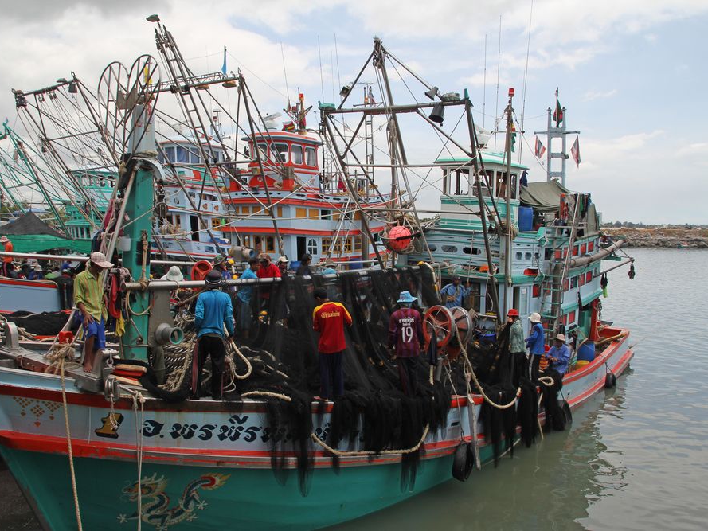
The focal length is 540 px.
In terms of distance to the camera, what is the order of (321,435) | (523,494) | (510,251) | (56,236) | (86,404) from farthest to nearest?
1. (56,236)
2. (510,251)
3. (523,494)
4. (321,435)
5. (86,404)

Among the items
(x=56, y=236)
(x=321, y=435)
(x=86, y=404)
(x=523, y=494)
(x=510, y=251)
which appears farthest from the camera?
(x=56, y=236)

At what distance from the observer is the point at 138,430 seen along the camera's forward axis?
17.0 feet

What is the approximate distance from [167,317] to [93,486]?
6.42 feet

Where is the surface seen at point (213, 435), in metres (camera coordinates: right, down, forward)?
(-1.47, 1.78, 5.57)

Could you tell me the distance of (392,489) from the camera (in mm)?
7122

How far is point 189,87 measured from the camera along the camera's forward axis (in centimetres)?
1028

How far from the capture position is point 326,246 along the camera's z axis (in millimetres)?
19650

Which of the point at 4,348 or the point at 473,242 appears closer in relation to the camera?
the point at 4,348

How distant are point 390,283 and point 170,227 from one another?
586 centimetres

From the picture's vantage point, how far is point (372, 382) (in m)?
6.94

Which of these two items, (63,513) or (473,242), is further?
(473,242)

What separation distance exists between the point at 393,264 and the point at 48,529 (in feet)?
22.8

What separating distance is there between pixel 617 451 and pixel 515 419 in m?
2.91

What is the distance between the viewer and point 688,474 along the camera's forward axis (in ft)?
30.6

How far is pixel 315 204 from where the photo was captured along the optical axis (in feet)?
61.8

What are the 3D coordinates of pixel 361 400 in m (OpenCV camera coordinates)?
(0.08, 1.59, 6.31)

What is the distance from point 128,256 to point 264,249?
1285 centimetres

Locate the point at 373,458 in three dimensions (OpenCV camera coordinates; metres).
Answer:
(0.23, 2.36, 6.59)

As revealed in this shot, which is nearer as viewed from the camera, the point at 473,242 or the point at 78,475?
the point at 78,475

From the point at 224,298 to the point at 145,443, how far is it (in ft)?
5.37

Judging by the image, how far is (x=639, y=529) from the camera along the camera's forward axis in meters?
7.68

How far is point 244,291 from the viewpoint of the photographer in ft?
21.3
